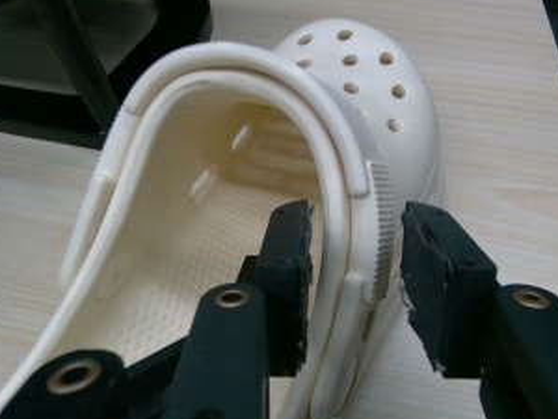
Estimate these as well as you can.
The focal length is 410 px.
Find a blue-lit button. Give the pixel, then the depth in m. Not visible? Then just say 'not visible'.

not visible

The spot at (464, 79) and the clog at (235, 209): which is further from the camera? Not visible? Then just say 'not visible'.

The spot at (464, 79)

Is the spot at (447, 343) less than 0.096m from the camera?

Yep

